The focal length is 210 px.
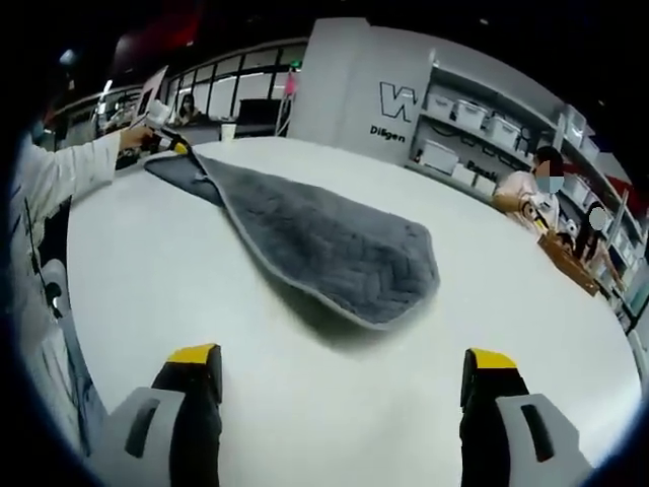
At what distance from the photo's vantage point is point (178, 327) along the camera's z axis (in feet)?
0.404

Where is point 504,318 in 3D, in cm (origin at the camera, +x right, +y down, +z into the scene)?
(22.0, 8.5, 20.6)

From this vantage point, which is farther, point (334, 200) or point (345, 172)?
point (345, 172)

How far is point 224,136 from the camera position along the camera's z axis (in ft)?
2.543

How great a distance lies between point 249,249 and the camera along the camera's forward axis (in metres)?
0.221

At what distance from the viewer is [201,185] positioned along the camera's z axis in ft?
1.028

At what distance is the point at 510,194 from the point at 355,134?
210.9 cm

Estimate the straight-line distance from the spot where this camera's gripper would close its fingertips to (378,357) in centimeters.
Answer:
3.6

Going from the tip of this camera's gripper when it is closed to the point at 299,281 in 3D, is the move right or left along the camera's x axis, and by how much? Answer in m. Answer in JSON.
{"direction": "left", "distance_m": 0.041}

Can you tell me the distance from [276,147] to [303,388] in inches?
35.65

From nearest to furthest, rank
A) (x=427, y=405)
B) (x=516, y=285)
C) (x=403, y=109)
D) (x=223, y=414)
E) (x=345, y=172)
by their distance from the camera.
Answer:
1. (x=223, y=414)
2. (x=427, y=405)
3. (x=516, y=285)
4. (x=345, y=172)
5. (x=403, y=109)

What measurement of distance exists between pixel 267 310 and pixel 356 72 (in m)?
3.048

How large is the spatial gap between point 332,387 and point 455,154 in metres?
2.425

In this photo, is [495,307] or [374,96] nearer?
[495,307]

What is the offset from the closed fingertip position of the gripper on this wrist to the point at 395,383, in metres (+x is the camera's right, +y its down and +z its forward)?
(0.032, 0.038, 0.001)

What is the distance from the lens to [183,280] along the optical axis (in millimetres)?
160

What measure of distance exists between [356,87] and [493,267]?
111.86 inches

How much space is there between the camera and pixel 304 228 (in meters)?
0.233

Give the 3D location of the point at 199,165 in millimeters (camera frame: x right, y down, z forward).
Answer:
(-332, -211, 416)

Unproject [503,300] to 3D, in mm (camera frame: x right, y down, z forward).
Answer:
(246, 71, 237)

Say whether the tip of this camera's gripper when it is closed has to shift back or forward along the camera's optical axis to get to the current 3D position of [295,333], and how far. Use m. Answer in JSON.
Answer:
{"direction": "forward", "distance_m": 0.022}

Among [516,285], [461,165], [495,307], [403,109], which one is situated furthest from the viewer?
[403,109]

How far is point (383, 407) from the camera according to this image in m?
0.112

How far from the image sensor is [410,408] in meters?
0.112

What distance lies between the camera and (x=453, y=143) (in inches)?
81.92

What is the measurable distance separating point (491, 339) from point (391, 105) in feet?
9.271

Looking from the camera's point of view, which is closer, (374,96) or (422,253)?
(422,253)
